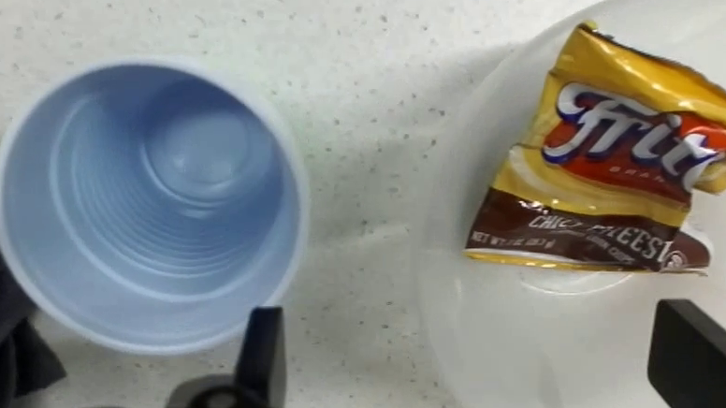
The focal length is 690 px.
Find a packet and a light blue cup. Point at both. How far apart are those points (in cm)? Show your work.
Packet: at (639, 138), depth ≈ 27.3 cm
Light blue cup: at (149, 196), depth ≈ 28.6 cm
Gap across the image ≈ 20.0 cm
Depth gap = 28.6 - 27.3 = 1.3 cm
Distance = √(gap across the image² + depth gap²) = √(20.0² + 1.3²) = 20.0 cm
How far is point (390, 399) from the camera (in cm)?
37.9
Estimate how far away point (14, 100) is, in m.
0.32
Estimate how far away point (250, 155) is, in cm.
31.9
